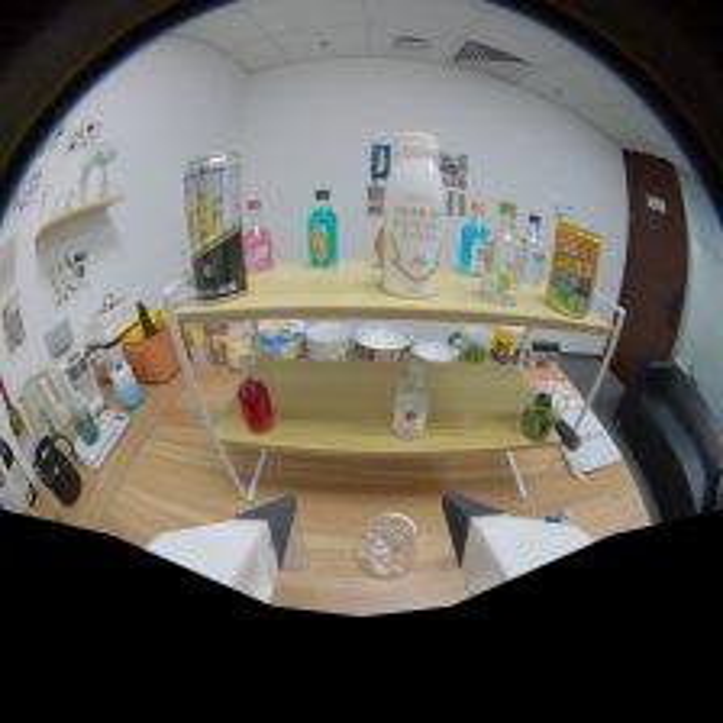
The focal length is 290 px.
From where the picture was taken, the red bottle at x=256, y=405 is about 307mm away.
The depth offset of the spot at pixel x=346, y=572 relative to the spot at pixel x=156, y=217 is -570mm.
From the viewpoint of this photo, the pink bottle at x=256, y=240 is 313mm away.
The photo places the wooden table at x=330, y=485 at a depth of 442mm.
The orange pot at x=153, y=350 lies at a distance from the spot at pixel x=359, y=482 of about 626mm.
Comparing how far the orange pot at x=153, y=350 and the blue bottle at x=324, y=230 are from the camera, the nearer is the blue bottle.
